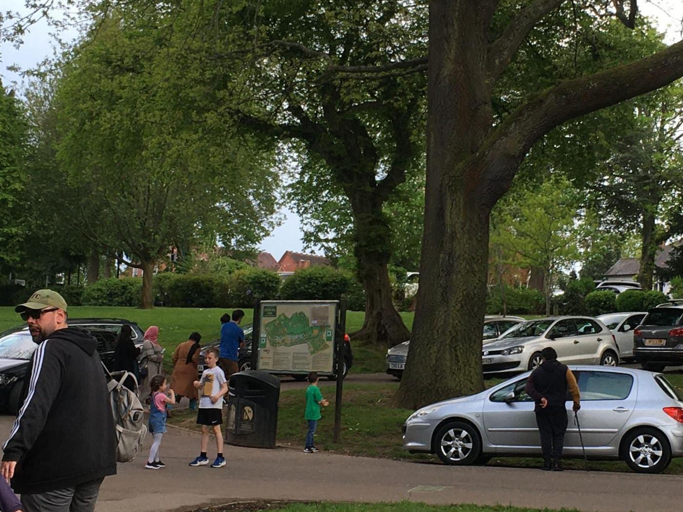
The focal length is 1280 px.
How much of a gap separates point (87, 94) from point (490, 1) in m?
15.0

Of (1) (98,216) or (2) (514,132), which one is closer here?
(2) (514,132)

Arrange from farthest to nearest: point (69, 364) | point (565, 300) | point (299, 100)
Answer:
point (565, 300), point (299, 100), point (69, 364)

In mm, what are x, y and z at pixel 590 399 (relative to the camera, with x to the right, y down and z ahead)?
(3582, 2071, 18200)

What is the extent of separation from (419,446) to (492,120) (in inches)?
257

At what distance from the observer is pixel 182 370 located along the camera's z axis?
812 inches

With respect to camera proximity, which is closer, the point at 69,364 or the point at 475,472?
the point at 69,364

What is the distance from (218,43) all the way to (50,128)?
128 ft

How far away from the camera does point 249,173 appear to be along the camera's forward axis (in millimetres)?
43304

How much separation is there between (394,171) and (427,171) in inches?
576

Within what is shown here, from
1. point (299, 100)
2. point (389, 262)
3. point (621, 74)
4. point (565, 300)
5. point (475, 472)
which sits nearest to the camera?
point (475, 472)

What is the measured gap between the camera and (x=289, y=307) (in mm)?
21845

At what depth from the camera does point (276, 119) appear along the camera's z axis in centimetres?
3526

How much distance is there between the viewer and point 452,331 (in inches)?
846

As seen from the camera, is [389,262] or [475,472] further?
[389,262]

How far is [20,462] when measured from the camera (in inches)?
279

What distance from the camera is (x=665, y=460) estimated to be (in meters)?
17.9

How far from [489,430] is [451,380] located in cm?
314

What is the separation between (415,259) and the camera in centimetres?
6555

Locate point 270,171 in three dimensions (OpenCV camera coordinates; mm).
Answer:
(-2538, -3106, 47892)

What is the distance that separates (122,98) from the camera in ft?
107

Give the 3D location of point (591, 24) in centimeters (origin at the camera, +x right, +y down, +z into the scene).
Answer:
(585, -543, 2988)

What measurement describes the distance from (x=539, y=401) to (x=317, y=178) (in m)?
24.4
